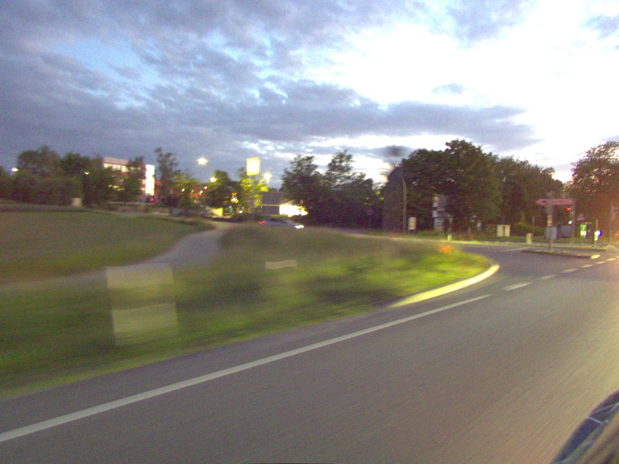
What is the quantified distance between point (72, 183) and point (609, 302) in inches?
2977

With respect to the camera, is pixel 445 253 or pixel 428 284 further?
pixel 445 253

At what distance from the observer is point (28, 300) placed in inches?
245

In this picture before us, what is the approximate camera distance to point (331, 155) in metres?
65.3

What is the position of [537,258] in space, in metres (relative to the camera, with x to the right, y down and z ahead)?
(11.38, 1.28, 19.80)

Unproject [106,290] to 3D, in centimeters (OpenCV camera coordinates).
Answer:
(-367, 102, 679)

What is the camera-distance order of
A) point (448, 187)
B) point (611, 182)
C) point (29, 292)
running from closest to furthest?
point (29, 292)
point (448, 187)
point (611, 182)

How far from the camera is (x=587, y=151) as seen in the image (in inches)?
2865

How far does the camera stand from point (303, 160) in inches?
2483

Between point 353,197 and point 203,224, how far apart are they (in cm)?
3089

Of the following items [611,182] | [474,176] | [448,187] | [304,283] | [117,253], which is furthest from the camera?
[611,182]

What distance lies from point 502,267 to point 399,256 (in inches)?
150

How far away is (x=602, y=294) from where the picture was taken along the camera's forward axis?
909 centimetres

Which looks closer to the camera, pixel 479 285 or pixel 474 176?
pixel 479 285

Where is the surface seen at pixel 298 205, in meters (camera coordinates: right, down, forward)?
(-1.69, -4.09, 60.65)

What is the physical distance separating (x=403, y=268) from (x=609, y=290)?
4982mm

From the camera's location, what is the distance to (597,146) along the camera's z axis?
7060cm

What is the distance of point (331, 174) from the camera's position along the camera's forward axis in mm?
65113

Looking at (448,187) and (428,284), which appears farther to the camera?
(448,187)

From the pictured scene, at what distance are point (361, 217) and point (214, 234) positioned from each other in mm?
39817

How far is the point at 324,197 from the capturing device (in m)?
60.2

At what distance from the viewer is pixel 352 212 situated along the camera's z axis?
2604 inches

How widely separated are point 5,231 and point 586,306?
28823 millimetres
